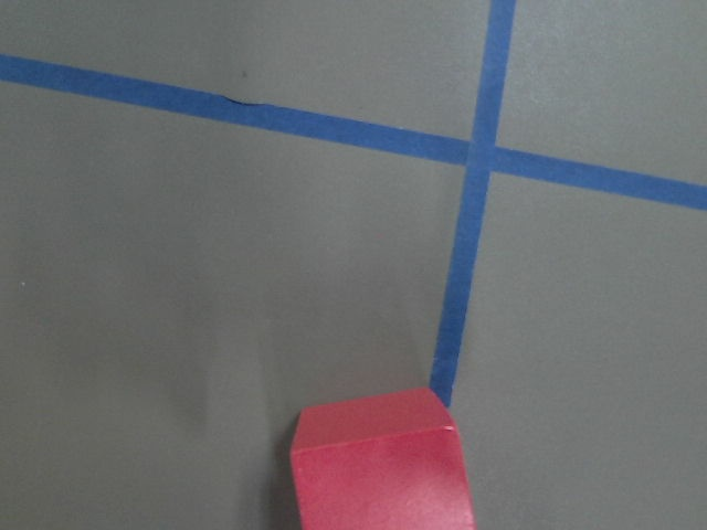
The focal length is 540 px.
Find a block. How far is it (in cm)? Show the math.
Position in the image: (379, 458)
Endpoints: (294, 484), (462, 455)
Size in the image = √((462 − 294)² + (484 − 455)²) = 170 px
Real size ≈ 5.0 cm
Distance from the camera = focal length × real size / size in the image = 540 × 5.0 / 170 = 15.9 cm
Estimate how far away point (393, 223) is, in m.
0.21
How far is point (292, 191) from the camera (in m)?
0.21
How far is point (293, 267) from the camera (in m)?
0.21
